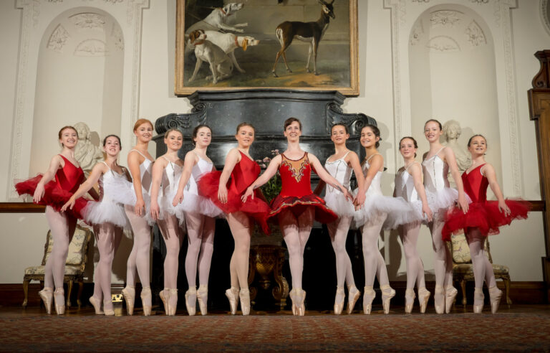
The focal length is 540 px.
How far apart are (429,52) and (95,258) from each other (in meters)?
5.40

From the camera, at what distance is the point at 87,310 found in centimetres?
559

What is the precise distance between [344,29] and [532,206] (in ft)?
11.3

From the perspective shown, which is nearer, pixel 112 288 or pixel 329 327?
pixel 329 327

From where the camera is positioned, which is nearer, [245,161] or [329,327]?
[329,327]

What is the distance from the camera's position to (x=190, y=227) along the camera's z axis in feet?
15.3

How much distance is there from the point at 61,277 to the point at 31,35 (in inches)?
162

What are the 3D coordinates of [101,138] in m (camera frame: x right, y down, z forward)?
(-2.38, -0.52, 7.34)

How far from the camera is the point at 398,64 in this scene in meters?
7.41

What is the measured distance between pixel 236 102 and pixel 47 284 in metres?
3.08

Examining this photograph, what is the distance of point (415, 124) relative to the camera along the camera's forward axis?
7410 millimetres

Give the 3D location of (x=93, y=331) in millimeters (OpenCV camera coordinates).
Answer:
(-1046, 889, 3084)

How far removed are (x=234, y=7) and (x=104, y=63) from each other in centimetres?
201

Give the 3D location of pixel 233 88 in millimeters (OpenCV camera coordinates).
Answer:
(-574, -1201, 7328)

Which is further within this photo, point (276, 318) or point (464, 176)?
point (464, 176)

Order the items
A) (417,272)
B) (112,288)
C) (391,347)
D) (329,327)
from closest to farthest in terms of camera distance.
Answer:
1. (391,347)
2. (329,327)
3. (417,272)
4. (112,288)

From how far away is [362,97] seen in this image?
7.37 metres

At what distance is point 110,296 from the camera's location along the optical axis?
4.75m

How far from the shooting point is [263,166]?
20.3ft

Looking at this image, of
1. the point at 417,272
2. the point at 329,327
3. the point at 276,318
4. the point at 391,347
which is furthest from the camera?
the point at 417,272

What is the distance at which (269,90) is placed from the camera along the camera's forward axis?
264 inches

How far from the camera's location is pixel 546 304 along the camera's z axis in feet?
21.5

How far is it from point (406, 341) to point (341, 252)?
83.1 inches
